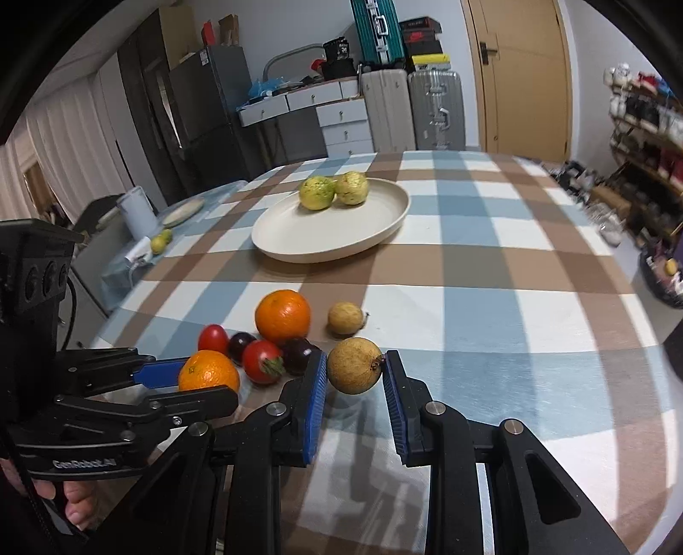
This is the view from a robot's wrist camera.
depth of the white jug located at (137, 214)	80.6 cm
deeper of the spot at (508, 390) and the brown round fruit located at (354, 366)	the spot at (508, 390)
